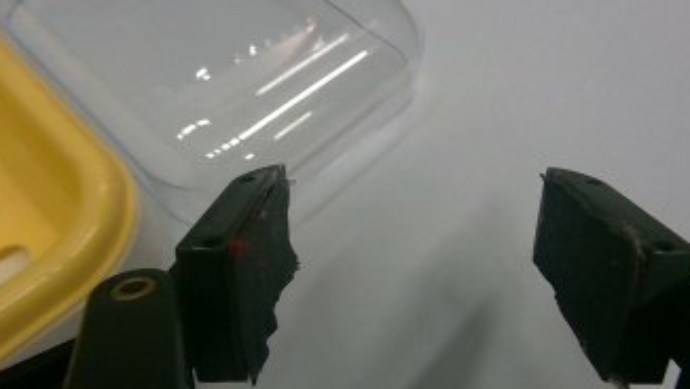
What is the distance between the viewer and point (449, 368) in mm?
108

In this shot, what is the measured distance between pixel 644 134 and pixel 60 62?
0.648 feet

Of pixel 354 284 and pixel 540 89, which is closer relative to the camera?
pixel 354 284

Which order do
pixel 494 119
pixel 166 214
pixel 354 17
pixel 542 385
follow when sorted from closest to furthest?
pixel 542 385 → pixel 166 214 → pixel 494 119 → pixel 354 17

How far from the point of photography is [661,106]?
0.510 feet

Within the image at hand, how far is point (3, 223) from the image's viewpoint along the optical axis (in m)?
0.124

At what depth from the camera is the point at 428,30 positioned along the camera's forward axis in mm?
172

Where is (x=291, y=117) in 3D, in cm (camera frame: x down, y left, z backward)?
(-2.5, 1.7, -14.7)

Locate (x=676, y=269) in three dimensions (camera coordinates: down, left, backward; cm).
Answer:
(1.1, -4.8, -6.4)

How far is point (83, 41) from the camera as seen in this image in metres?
0.162

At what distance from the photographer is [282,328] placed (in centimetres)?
11.3

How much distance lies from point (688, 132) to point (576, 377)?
10.0 cm

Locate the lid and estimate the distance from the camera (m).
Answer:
(210, 60), 0.159 m

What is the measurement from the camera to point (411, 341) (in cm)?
11.2

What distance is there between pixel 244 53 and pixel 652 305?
0.464ft

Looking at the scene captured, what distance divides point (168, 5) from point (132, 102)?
0.049 meters

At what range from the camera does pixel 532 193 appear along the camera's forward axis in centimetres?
13.5

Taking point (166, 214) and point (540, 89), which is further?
point (540, 89)
